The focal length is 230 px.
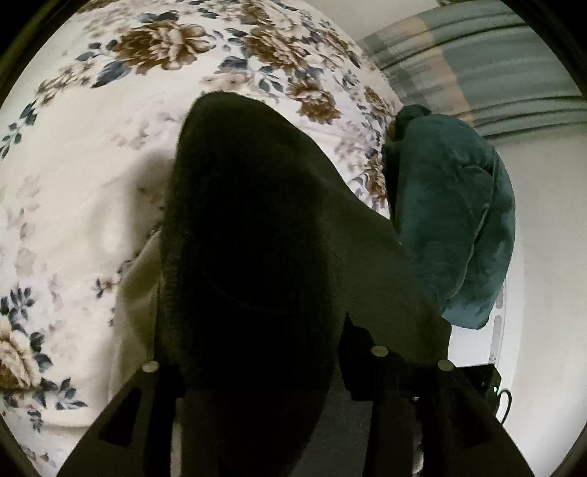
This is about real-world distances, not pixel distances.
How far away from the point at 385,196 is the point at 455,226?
21.4 centimetres

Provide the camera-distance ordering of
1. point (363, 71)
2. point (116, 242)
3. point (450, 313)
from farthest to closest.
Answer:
point (450, 313), point (363, 71), point (116, 242)

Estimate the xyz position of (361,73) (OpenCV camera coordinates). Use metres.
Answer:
(0.209, -0.550, 0.518)

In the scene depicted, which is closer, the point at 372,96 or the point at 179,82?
the point at 179,82

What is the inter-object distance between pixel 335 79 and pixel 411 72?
0.680m

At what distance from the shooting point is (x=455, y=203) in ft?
1.488

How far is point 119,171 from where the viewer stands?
0.577ft

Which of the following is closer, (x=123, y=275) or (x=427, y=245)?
(x=123, y=275)

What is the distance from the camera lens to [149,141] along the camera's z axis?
0.639 ft

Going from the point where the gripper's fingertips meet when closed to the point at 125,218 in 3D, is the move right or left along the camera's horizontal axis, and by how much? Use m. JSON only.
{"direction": "left", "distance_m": 0.177}

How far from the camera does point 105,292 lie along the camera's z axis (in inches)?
6.57

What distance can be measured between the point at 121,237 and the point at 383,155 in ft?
1.950

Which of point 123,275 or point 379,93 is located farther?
point 379,93

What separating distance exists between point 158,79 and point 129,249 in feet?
0.751

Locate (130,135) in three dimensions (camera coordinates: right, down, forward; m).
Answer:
(-0.189, -0.130, 0.180)

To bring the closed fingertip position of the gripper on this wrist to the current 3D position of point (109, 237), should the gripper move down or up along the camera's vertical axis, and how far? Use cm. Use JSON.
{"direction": "up", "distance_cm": 4.5}

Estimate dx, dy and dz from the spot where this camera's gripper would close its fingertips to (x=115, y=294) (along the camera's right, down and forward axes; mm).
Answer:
(-188, 14, 43)

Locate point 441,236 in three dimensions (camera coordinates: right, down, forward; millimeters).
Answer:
(374, -30, 478)

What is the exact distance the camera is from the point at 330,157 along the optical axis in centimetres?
38.1

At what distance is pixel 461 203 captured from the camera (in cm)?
45.8

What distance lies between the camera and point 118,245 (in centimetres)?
17.9

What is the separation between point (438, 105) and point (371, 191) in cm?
88.9

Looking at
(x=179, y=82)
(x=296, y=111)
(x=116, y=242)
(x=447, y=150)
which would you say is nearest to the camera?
(x=116, y=242)

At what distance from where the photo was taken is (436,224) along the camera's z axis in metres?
0.468

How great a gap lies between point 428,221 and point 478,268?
363mm

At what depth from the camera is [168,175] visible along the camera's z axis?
21.0 centimetres

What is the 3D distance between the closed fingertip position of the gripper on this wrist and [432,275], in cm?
52.7
